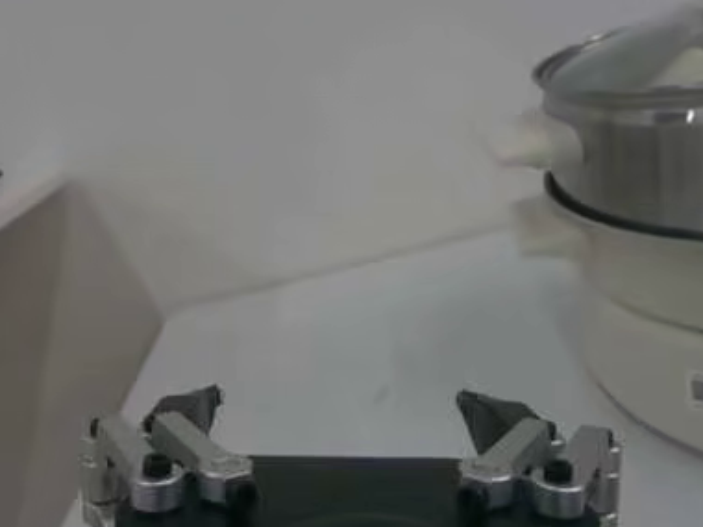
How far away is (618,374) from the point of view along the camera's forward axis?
400mm

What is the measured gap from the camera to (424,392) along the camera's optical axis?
480 millimetres

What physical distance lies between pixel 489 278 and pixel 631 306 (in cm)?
26.1

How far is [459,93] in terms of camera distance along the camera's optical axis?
0.664 meters

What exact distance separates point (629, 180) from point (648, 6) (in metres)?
0.404

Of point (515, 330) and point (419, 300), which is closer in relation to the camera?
point (515, 330)

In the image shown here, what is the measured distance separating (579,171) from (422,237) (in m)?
0.378

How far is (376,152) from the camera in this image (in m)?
0.689

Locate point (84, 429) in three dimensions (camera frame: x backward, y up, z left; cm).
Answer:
(-81.5, -22.8, 36.7)

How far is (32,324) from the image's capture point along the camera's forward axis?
761 mm

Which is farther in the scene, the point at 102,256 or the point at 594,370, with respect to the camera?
the point at 102,256

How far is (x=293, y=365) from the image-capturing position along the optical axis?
0.559 m

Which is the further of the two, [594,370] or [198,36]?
[198,36]

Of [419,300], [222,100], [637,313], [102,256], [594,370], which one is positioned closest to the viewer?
[637,313]

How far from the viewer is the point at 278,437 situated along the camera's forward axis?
0.471 metres

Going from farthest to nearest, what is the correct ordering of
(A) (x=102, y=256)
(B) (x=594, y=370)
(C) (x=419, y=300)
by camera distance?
(A) (x=102, y=256)
(C) (x=419, y=300)
(B) (x=594, y=370)

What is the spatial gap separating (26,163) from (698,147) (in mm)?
676

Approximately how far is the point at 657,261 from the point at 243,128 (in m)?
0.474

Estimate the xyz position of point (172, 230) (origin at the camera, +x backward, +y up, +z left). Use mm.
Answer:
(-721, 40, 215)

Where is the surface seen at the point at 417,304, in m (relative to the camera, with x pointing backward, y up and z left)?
(-0.612, -0.040, -0.064)

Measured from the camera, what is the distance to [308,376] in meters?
0.538

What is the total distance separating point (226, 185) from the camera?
0.701 metres

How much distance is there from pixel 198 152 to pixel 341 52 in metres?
0.195
